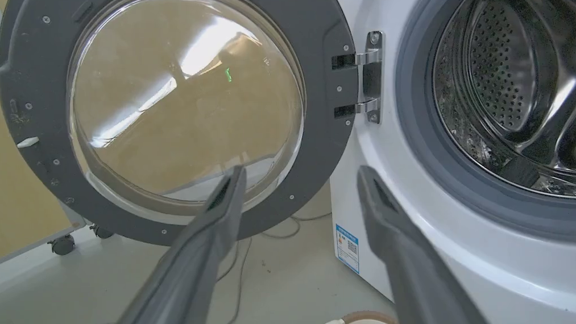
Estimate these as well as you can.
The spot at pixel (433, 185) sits 41 cm from the camera.
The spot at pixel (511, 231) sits 34 cm from the camera.
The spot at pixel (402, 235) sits 8 cm from the camera.
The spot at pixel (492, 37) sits 60 cm from the camera.
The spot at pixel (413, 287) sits 6 cm from the camera.
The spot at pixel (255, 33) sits 33 cm from the camera.
